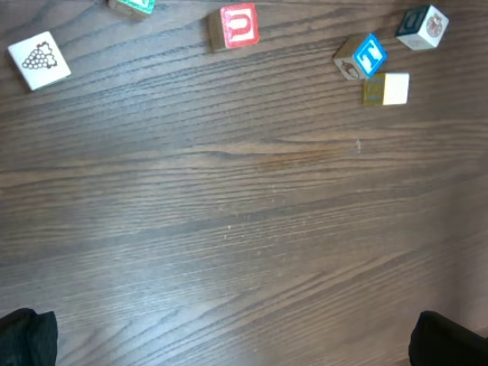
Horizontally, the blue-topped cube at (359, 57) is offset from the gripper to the right.
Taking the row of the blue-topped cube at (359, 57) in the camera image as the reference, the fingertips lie below it.
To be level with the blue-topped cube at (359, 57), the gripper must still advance 29.1 centimeters.
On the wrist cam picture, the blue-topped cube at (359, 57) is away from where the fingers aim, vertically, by 4.5 centimeters up.
